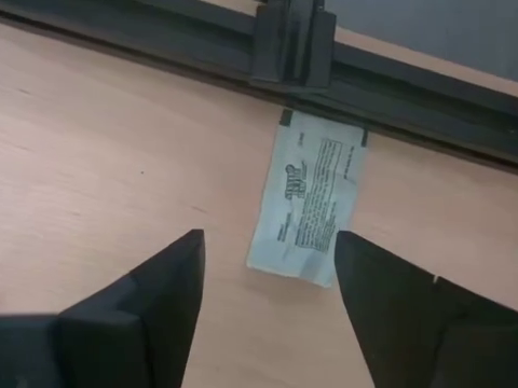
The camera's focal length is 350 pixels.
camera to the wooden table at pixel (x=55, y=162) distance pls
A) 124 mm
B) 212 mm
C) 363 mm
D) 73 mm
A)
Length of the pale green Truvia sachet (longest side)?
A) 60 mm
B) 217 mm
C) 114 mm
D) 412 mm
A)
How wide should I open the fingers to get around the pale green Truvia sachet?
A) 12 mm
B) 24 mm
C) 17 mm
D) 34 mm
D)
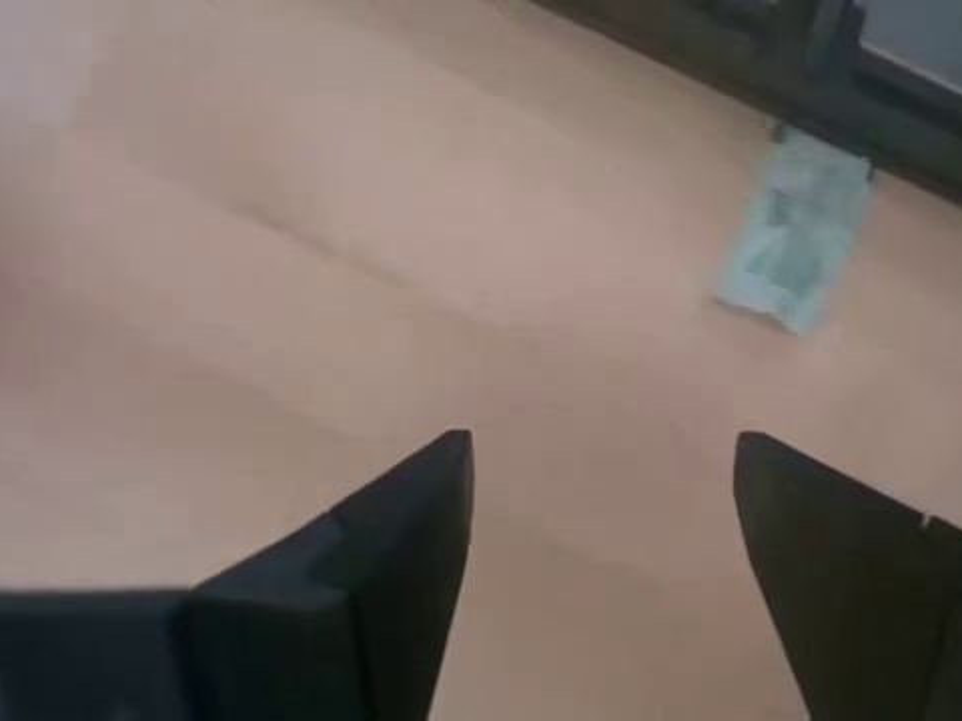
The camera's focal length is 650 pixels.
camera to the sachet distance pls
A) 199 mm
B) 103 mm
A)
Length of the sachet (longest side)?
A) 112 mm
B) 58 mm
B)
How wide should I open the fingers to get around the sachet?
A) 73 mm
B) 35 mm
B)
